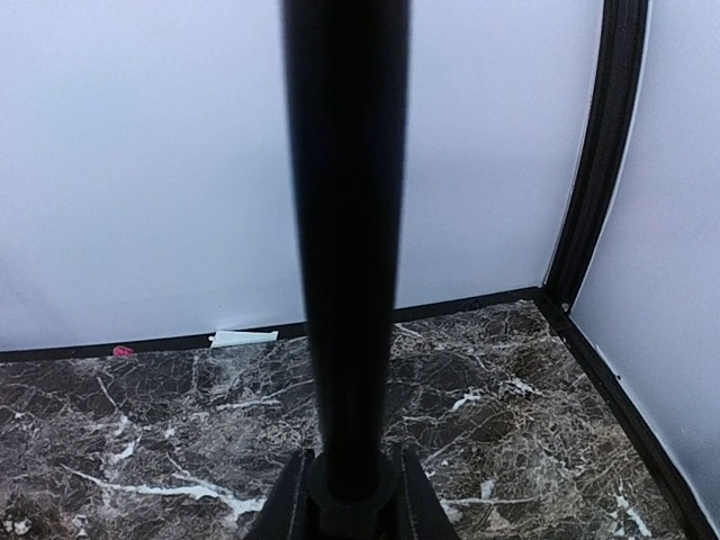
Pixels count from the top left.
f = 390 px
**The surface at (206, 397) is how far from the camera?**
Maybe 27.0 cm.

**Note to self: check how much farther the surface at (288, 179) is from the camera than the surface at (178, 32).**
7.6 cm more distance.

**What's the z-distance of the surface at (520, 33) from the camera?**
That's 23.8 cm.

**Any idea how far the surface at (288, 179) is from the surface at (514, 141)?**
The distance is about 18.9 cm.

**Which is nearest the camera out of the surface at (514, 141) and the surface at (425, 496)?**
The closer one is the surface at (425, 496).

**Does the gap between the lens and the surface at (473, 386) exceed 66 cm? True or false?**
False

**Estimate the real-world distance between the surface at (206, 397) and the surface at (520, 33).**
roughly 37.0 cm

